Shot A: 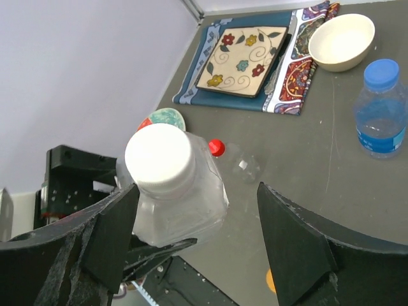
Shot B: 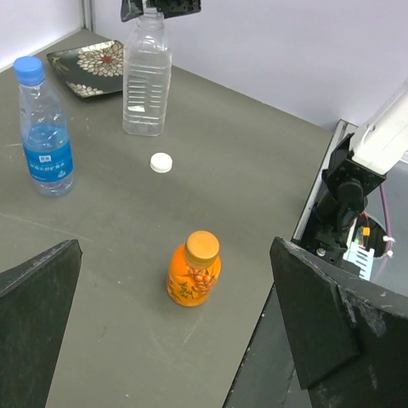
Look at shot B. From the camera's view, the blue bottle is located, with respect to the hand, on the left.
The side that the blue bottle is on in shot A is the right.
